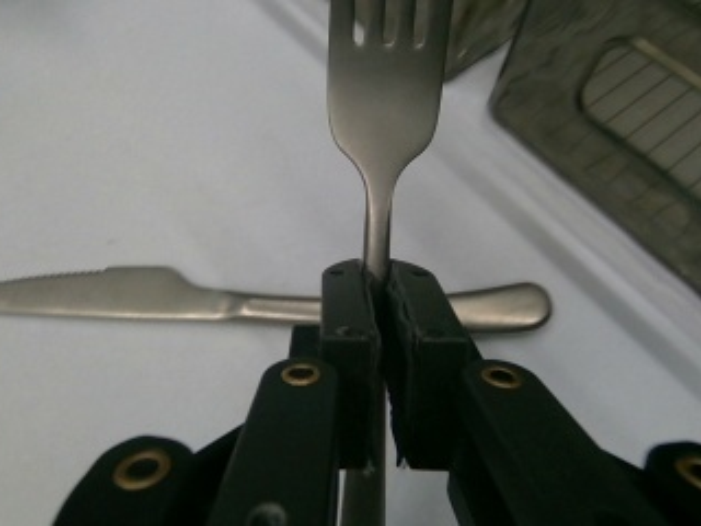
The range from the camera to the fork @ column 386, row 99 is 0.094 meters.
The range from the camera to pixel column 189, row 299 is 0.171 meters.
The range from the camera to pixel column 193, row 55 is 0.227 meters.
The range from the camera to pixel column 458, row 136 is 0.205 meters.
